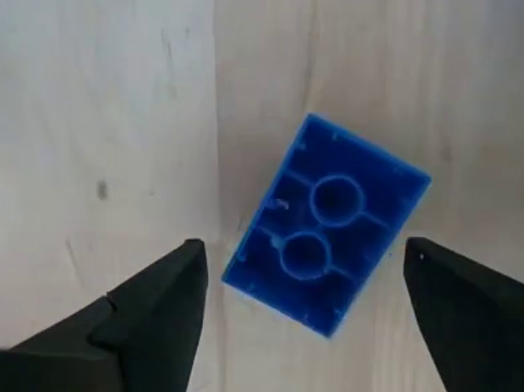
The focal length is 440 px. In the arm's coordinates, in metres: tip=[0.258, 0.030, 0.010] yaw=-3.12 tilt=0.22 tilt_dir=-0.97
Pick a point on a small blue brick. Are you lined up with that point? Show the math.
Small blue brick: pixel (325, 225)
Where the gripper would land: (303, 248)
Offset right in the image: about 0.005 m
Offset up in the image: about 0.006 m
Image right, in the arm's axes = (cos(yaw), sin(yaw)) = (cos(-3.12), sin(-3.12)) = (-1.000, -0.022)
Image up, in the arm's axes = (-sin(yaw), cos(yaw)) = (0.022, -1.000)
Move = offset right * image right + offset up * image up = 0.005 * (-1.000, -0.022) + 0.006 * (0.022, -1.000) = (-0.005, -0.006) m
Target = tip + move = (0.258, 0.030) + (-0.005, -0.006) = (0.253, 0.024) m
Distance to move = sqrt((-0.005)^2 + (-0.006)^2) = 0.008 m
Lined up (within 0.02 m)? 0.008 < 0.02, so yes
